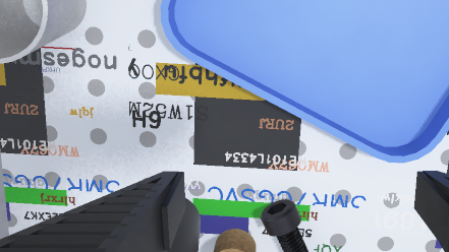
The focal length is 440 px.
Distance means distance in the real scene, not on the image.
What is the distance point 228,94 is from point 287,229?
11.7 centimetres

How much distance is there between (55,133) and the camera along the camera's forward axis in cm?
38.1

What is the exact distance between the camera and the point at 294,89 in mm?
347

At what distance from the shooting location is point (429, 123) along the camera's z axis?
13.52 inches

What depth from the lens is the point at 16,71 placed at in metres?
0.37

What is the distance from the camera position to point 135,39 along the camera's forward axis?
1.153 ft

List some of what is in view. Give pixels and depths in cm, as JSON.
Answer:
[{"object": "tray", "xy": [352, 23], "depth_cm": 32.8}, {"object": "bolt", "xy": [294, 245], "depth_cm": 36.2}, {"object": "cup", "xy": [1, 0], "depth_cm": 32.7}]

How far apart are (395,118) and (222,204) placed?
162mm

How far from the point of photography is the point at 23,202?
40.3cm

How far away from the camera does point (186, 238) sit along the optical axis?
12.85 inches

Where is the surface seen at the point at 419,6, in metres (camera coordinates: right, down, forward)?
(0.146, -0.090, 0.319)

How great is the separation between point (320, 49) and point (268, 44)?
40mm

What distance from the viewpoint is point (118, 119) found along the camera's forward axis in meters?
0.37

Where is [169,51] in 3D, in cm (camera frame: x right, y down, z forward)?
(-4.3, -5.9, 35.1)
